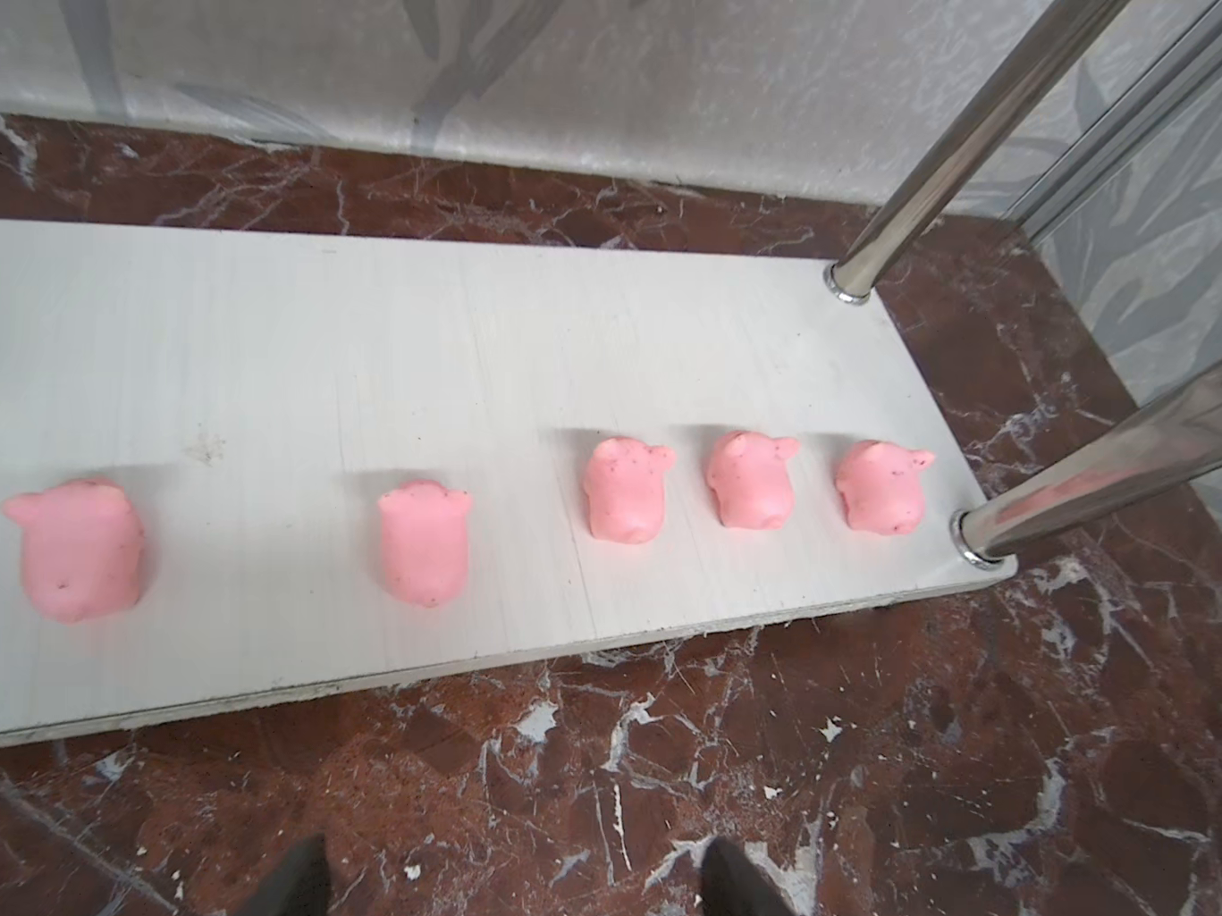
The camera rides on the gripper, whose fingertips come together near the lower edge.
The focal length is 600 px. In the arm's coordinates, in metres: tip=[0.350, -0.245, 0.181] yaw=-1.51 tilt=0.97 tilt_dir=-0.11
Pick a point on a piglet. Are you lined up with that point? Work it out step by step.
Piglet: at (80, 523)
Where the gripper would land if it went straight down: (412, 879)
Offset right in the image ≈ -0.114 m
Offset up in the image ≈ 0.089 m
Image right, in the arm's axes = (cos(yaw), sin(yaw)) = (cos(-1.51), sin(-1.51)) = (0.061, -0.998)
Image up, in the arm's axes = (-sin(yaw), cos(yaw)) = (0.998, 0.061)
Move = offset right * image right + offset up * image up = -0.114 * (0.061, -0.998) + 0.089 * (0.998, 0.061) = (0.082, 0.119) m
Goal = tip + move = (0.350, -0.245) + (0.082, 0.119) = (0.432, -0.126) m
Length of the move = sqrt(0.082^2 + 0.119^2) = 0.145 m
Lined up (within 0.02 m)? 0.145 >= 0.02, so no
